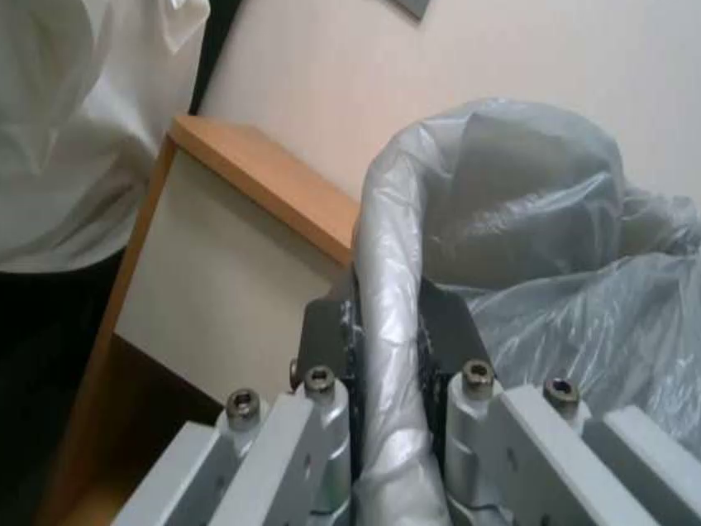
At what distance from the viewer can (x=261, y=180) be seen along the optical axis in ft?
1.133

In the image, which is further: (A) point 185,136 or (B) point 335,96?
(B) point 335,96

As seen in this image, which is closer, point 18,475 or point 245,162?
point 245,162

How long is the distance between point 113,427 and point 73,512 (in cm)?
7.9

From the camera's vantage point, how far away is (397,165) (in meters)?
0.161

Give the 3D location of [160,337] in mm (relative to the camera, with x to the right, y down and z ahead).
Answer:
(-178, 52, 371)

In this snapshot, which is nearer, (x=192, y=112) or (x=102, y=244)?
(x=102, y=244)

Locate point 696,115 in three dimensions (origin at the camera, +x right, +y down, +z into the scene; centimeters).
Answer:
(56.9, -18.2, 65.1)

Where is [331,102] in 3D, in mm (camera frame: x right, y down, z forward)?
(-31, -194, 643)

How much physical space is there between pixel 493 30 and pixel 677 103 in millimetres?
321

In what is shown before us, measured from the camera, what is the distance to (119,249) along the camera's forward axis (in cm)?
44.2

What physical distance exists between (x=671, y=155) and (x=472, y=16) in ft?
1.259

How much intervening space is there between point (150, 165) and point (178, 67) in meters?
0.094

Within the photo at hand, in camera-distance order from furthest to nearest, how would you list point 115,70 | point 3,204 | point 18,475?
point 18,475
point 115,70
point 3,204

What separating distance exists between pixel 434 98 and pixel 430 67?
1.47 inches

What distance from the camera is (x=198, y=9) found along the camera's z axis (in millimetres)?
423

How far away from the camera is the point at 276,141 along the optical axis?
653mm

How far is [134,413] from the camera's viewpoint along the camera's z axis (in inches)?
21.72

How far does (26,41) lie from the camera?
17.5 cm

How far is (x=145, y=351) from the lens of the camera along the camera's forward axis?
0.373 meters

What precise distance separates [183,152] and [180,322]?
0.118 metres

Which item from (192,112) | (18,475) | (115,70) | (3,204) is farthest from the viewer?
(192,112)

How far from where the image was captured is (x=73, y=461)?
1.321 ft
